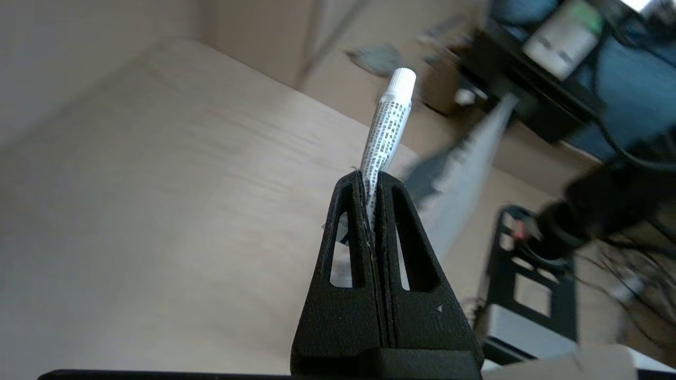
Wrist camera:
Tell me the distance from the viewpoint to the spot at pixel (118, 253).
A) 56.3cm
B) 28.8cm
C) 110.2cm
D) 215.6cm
B
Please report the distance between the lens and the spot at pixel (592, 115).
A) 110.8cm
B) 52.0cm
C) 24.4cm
C
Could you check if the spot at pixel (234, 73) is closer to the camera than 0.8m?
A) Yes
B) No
A
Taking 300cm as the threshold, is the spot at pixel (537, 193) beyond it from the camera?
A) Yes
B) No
B
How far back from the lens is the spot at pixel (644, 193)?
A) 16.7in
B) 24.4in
A
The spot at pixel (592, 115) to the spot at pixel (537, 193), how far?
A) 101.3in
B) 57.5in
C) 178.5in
B
